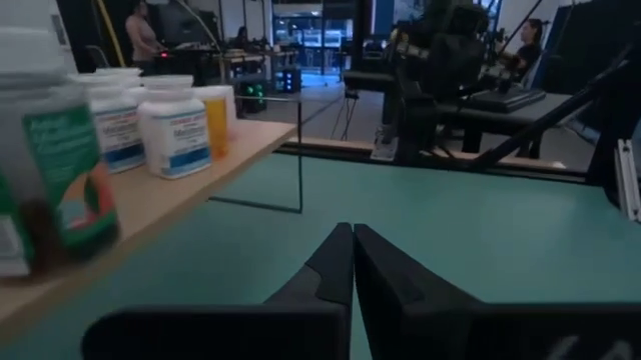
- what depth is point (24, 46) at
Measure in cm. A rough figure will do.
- 14 centimeters.
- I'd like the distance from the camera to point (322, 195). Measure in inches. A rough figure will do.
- 23 inches.
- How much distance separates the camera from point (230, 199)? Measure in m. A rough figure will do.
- 0.57 meters.
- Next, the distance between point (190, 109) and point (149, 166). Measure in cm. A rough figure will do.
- 6 centimeters.
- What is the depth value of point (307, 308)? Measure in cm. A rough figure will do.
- 4 centimeters.
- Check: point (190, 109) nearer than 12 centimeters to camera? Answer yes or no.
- No.
